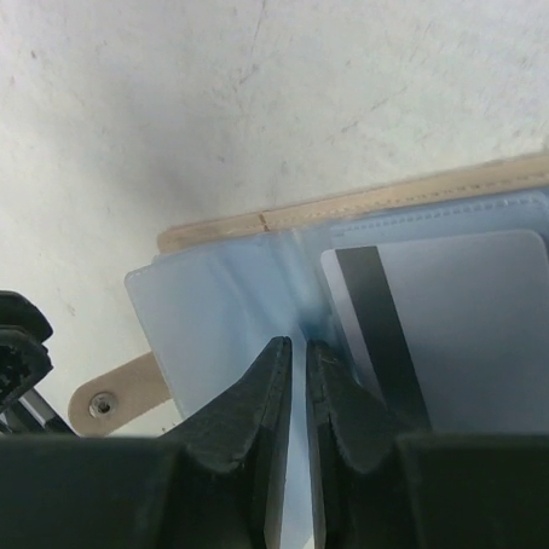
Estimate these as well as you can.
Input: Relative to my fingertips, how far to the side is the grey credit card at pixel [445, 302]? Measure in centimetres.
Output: right by 3.3 cm
